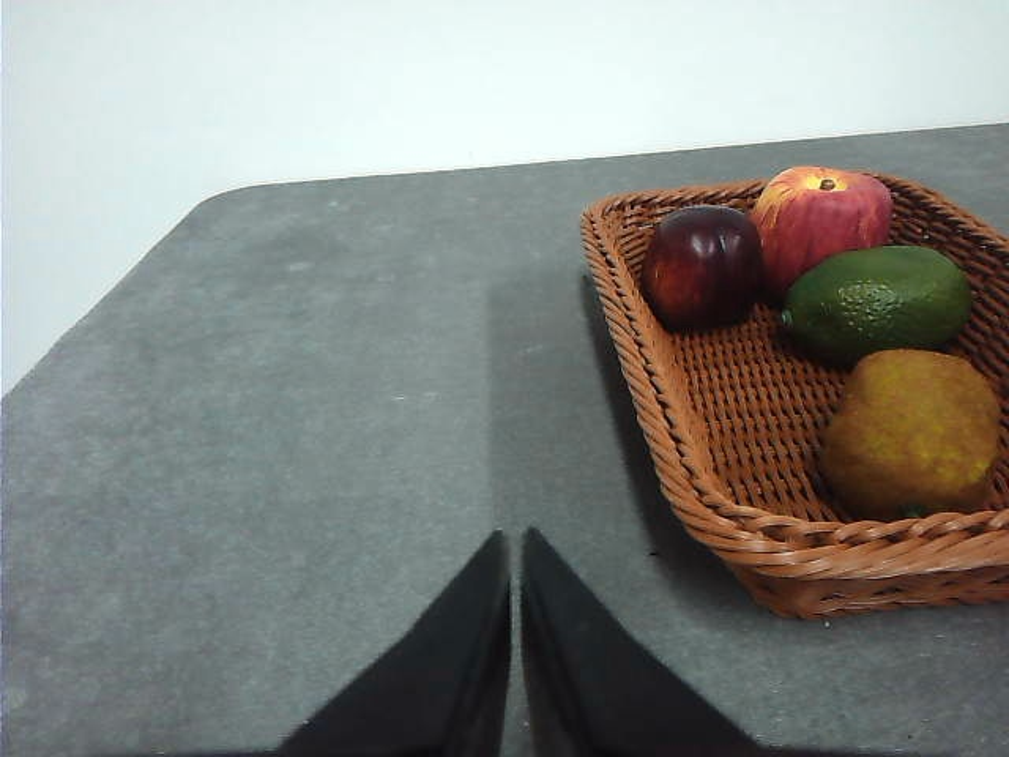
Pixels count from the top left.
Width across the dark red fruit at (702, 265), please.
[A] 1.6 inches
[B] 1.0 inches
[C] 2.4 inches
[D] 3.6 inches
C
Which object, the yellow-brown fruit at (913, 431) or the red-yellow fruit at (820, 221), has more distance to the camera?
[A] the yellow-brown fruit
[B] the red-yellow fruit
B
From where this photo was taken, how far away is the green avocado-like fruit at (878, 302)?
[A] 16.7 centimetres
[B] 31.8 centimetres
B
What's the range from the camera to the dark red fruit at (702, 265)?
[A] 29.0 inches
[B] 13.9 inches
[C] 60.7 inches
B
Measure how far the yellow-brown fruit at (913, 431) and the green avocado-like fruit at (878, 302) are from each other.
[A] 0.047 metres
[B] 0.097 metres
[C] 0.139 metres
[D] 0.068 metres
B
